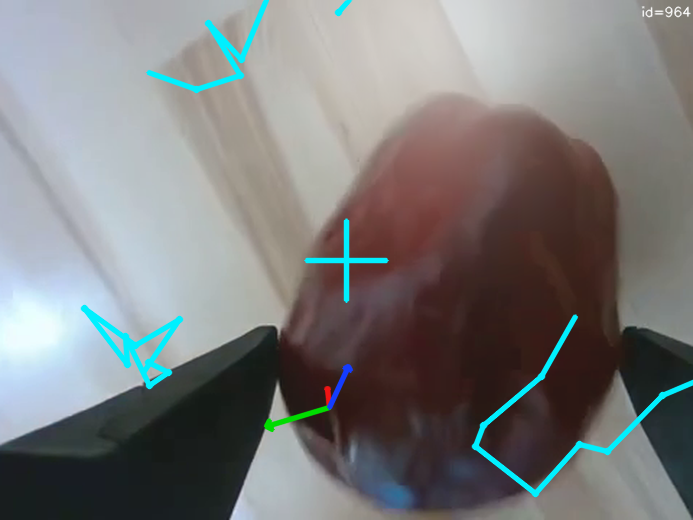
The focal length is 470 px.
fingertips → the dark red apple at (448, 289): 3 centimeters
